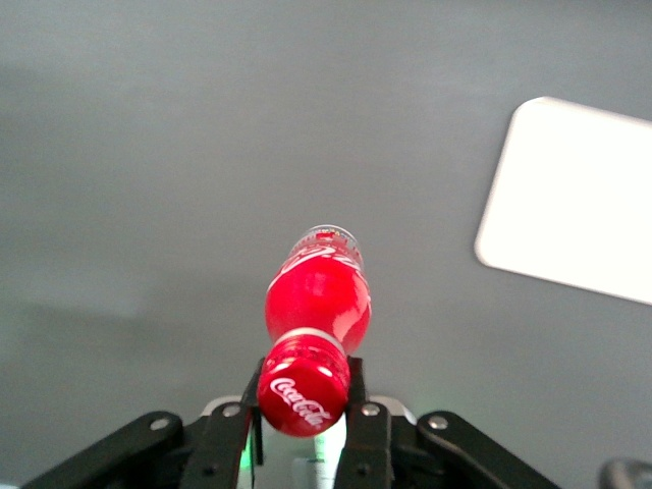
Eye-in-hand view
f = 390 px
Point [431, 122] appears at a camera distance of 59 centimeters.
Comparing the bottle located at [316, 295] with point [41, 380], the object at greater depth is point [41, 380].
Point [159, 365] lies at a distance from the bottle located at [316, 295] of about 61 centimeters.
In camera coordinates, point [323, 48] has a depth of 57 centimeters.
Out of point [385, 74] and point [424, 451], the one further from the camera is point [385, 74].
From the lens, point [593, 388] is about 66 centimeters away.
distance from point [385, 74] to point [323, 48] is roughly 10 centimeters
